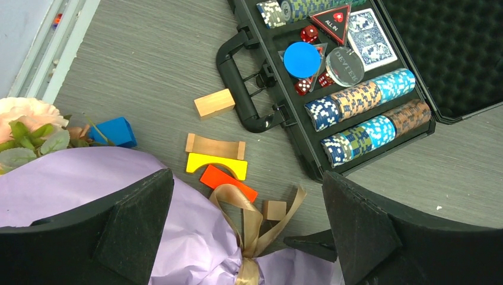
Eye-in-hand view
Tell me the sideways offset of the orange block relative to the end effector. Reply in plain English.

Relative to the jaws, the side-to-side position of the orange block is 4.3 centimeters to the left.

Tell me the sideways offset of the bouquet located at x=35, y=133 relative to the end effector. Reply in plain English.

Relative to the jaws, the side-to-side position of the bouquet located at x=35, y=133 is 20.8 centimeters to the left.

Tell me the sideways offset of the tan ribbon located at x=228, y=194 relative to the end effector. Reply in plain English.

Relative to the jaws, the side-to-side position of the tan ribbon located at x=228, y=194 is 2.6 centimeters to the left.

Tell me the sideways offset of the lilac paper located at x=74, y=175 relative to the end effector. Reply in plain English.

Relative to the jaws, the side-to-side position of the lilac paper located at x=74, y=175 is 15.4 centimeters to the left.

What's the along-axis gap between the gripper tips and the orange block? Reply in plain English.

Along the gripper's pointing direction, the orange block lies ahead of the fingertips by 9.8 centimeters.

